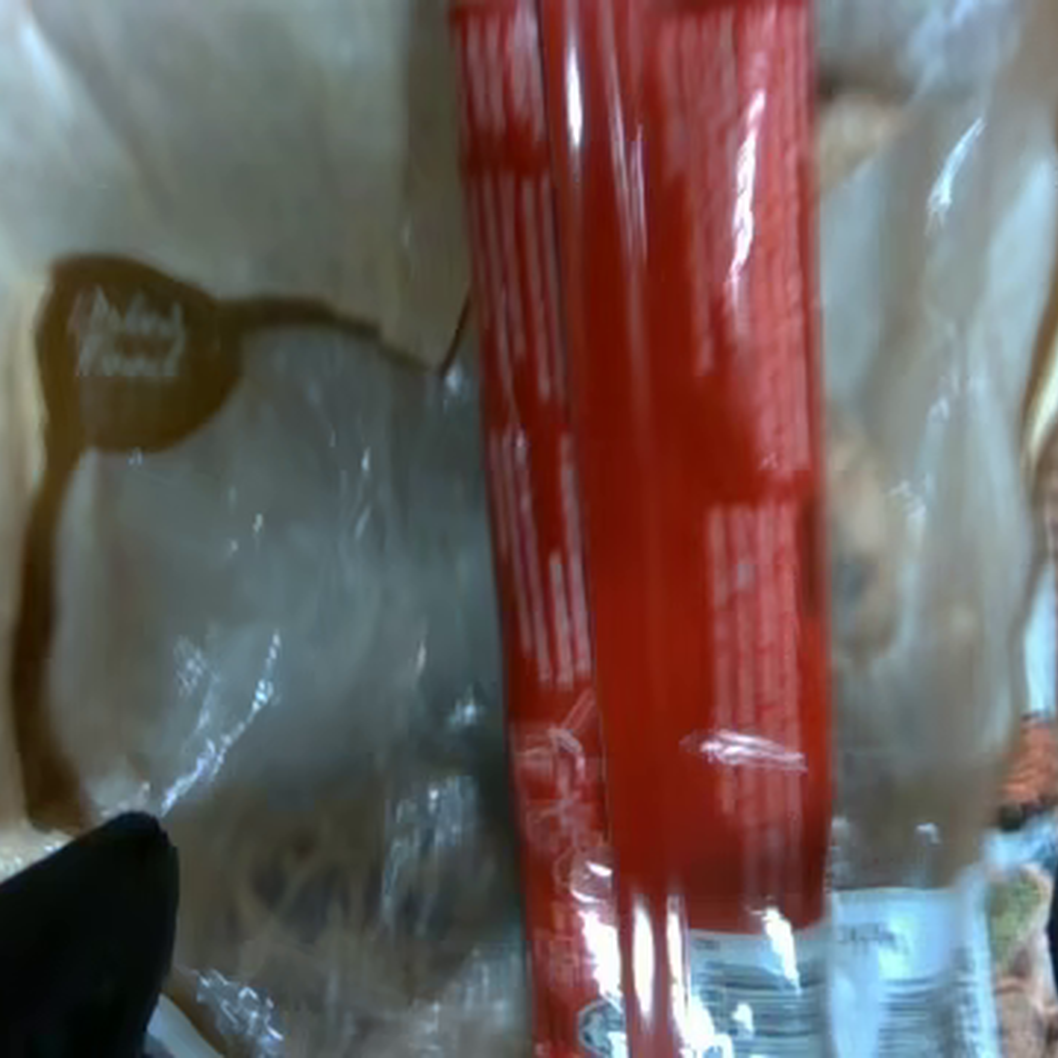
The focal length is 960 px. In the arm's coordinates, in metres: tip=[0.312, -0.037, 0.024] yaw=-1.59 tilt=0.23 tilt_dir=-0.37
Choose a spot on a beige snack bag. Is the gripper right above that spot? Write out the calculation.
Beige snack bag: at (174, 166)
Spot straight below the gripper: (571, 727)
Gap right in the picture ≈ -0.045 m
Gap up in the picture ≈ 0.069 m
Picture right, in the arm's axes = (cos(yaw), sin(yaw)) = (cos(-1.59), sin(-1.59)) = (-0.019, -1.000)
Picture up, in the arm's axes = (-sin(yaw), cos(yaw)) = (1.000, -0.019)
Move = gap right * picture right + gap up * picture up = -0.045 * (-0.019, -1.000) + 0.069 * (1.000, -0.019) = (0.070, 0.044) m
New position = tip + move = (0.312, -0.037) + (0.070, 0.044) = (0.382, 0.007) m
Length of the move = sqrt(0.070^2 + 0.044^2) = 0.083 m
Lined up (within 0.02 m)? 0.083 >= 0.02, so no
